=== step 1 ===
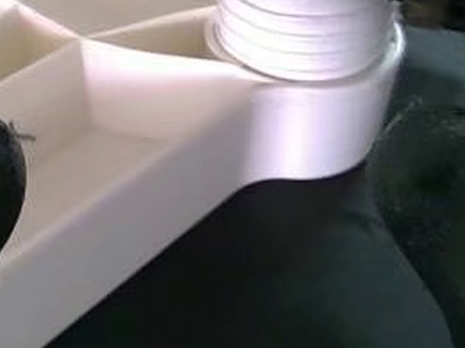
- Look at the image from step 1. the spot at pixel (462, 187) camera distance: 84 millimeters
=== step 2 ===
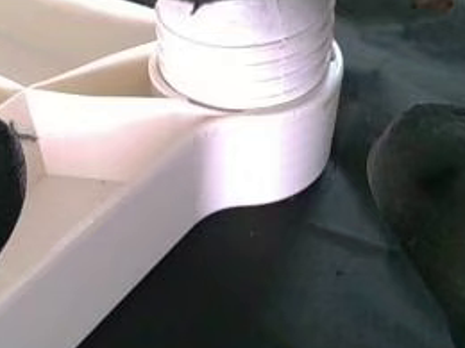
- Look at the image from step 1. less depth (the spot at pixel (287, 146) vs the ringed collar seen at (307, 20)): the ringed collar seen at (307, 20)
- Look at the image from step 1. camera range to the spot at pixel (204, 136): 191 millimeters
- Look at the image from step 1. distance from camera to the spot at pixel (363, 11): 185 millimeters
